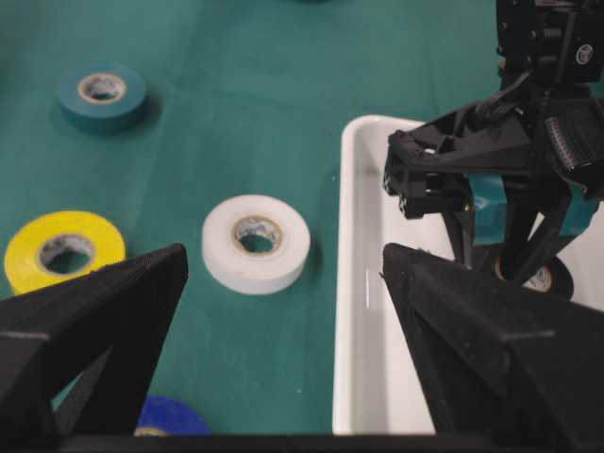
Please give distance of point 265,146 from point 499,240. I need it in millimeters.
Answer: 249
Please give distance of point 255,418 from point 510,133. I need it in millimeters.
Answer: 216
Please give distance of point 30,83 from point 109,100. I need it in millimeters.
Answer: 80
